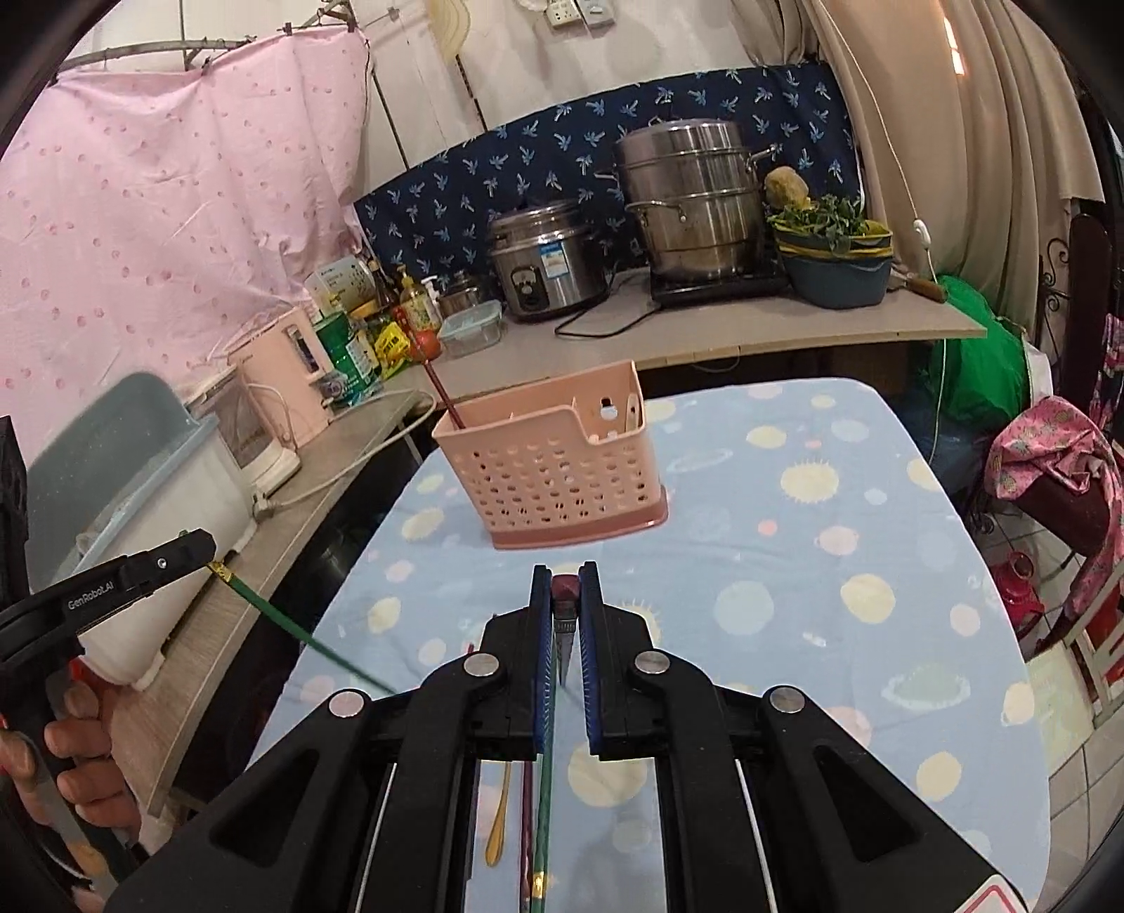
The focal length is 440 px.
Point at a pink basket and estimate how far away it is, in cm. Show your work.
Pixel: (548, 461)
Opposite edges: (463, 486), (650, 441)
Span in the image = sqrt((650 - 463)**2 + (486 - 441)**2) = 192 px
Physical span ~ 18.0 cm
Depth = focal length * physical span / span in the image = 440 * 18.0 / 192 = 41.2 cm
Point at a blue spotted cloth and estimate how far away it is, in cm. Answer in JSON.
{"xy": [813, 559], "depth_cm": 31.4}
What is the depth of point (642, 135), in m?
0.613
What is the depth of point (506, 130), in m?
0.890
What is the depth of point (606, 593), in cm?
36.4
